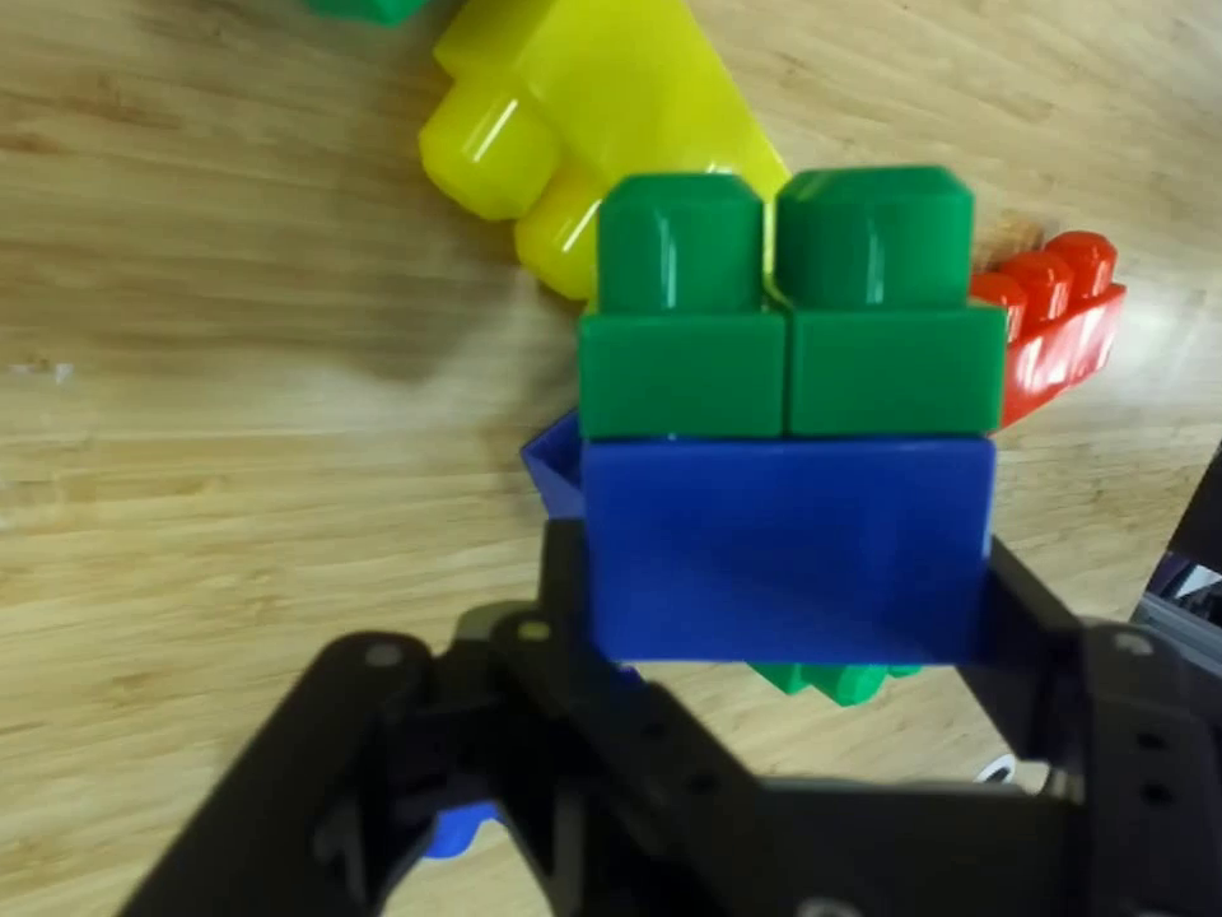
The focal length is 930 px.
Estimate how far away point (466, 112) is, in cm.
17.2
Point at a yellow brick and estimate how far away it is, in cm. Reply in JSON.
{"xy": [635, 89], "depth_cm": 18.5}
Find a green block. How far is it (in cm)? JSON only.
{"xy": [890, 371], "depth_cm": 14.2}
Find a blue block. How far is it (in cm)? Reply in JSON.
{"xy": [788, 549], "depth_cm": 14.9}
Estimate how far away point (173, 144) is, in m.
0.169
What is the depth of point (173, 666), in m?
0.214
